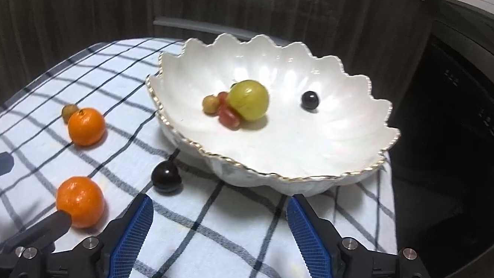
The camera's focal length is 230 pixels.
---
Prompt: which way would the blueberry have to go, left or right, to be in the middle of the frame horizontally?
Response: right

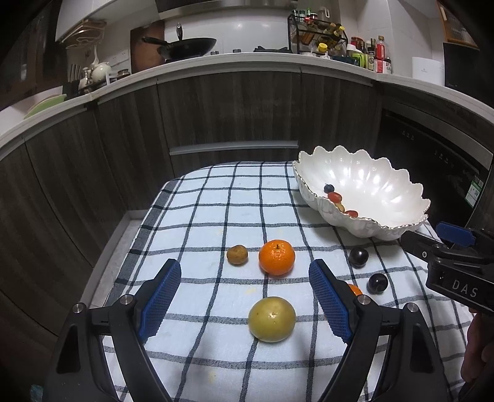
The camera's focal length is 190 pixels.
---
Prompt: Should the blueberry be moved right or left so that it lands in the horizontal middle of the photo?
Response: left

